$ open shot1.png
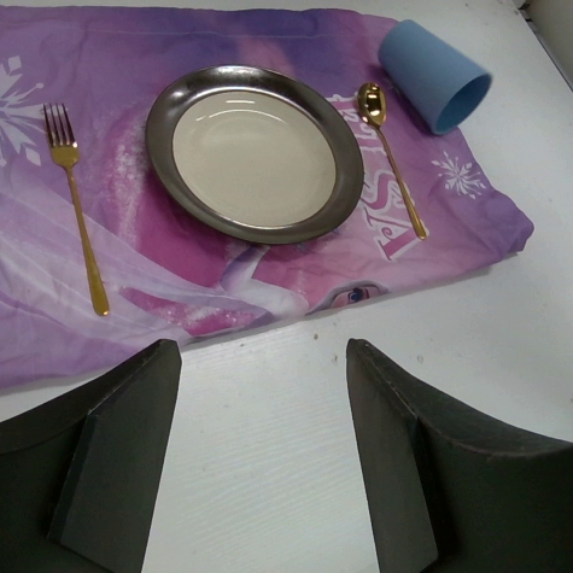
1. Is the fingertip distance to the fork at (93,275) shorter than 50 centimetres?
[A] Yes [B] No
A
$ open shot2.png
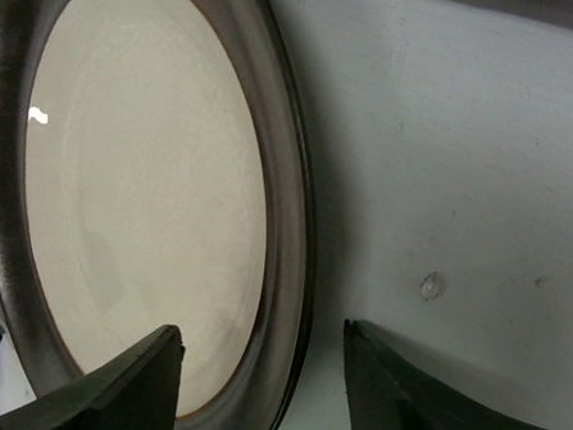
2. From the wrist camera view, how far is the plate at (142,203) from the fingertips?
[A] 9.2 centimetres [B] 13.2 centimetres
A
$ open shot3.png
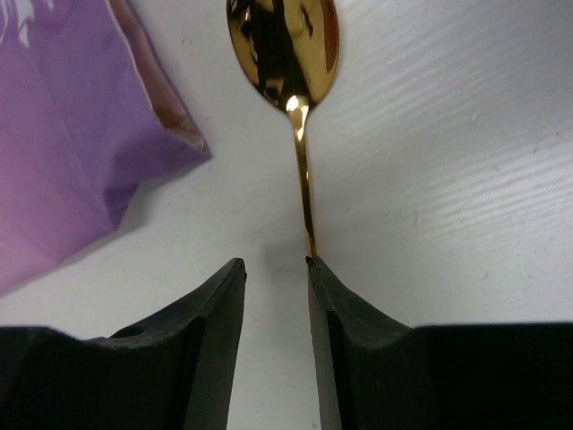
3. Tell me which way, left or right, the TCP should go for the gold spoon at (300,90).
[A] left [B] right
B
